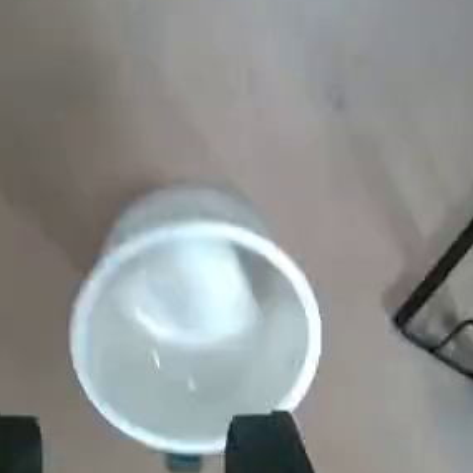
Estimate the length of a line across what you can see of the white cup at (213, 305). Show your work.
Actual span ~ 9.3 cm
Edge pixels: (93, 405), (281, 250)
Span in the image = sqrt((281 - 93)**2 + (405 - 250)**2) = 244 px
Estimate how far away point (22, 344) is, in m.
0.334
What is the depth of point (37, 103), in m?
0.299
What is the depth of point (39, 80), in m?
0.296
